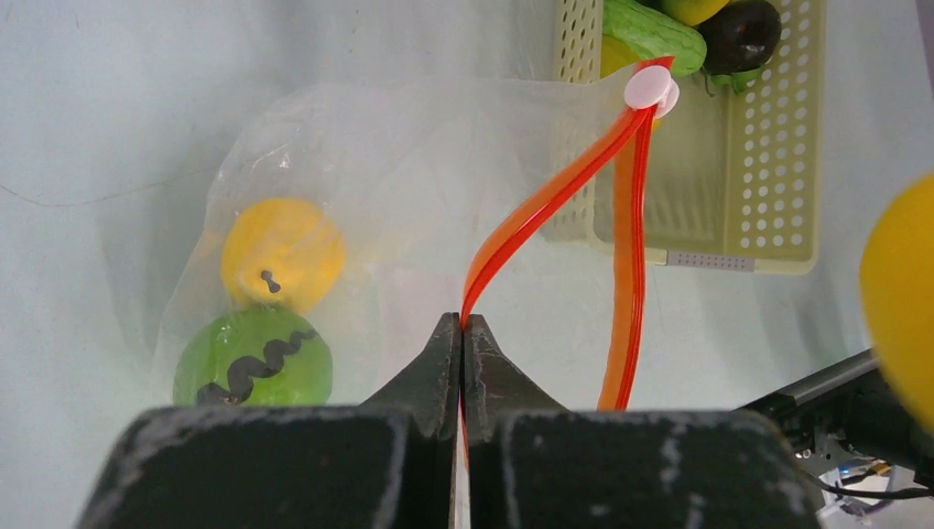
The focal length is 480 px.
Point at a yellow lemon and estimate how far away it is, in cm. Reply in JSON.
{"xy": [283, 245], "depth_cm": 27.1}
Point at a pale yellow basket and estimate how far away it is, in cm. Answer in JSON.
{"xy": [734, 164], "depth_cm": 43.7}
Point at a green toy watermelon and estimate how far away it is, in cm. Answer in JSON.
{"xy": [258, 363], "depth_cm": 25.6}
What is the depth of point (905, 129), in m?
0.529
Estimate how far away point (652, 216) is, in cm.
42.0
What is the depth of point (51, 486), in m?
0.288
